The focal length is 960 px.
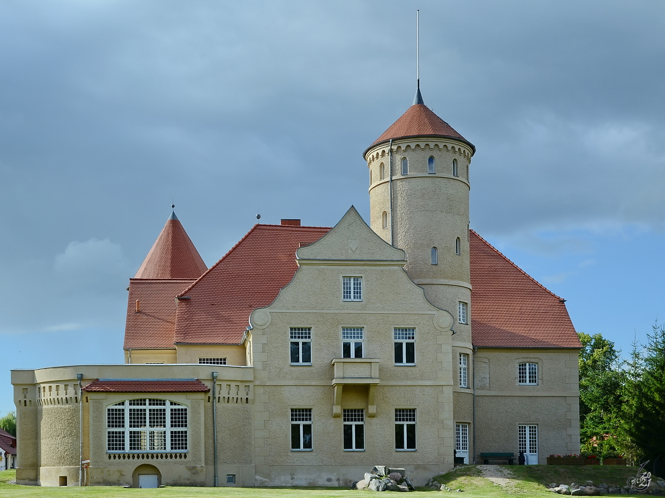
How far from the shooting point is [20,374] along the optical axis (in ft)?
129

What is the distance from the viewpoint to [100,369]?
125ft

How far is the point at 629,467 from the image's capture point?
39938mm

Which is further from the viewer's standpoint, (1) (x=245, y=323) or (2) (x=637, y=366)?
(2) (x=637, y=366)

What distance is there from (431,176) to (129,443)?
17746mm

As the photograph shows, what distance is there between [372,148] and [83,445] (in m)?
18.9

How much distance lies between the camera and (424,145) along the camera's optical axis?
144 feet

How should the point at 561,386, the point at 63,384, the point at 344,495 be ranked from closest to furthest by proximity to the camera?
the point at 344,495, the point at 63,384, the point at 561,386

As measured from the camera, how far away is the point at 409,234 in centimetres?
4347

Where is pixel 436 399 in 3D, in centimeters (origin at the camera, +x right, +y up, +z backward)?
(444, -640, -4062)

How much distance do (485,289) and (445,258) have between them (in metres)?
5.26

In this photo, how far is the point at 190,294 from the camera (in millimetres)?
43719

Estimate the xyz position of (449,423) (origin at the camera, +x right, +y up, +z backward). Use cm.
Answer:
(495, -741, -4050)

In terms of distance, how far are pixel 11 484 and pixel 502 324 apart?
23.1 meters

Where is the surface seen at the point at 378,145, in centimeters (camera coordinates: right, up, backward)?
(216, 489, -4516)

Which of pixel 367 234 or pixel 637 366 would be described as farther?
pixel 637 366

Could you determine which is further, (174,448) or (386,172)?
(386,172)

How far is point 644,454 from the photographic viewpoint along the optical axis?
137 ft

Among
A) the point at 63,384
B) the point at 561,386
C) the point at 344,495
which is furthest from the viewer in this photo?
the point at 561,386

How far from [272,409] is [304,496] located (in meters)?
8.35

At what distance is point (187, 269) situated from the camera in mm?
52875

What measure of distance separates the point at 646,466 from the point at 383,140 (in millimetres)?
18717

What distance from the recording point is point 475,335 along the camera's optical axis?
4509 cm
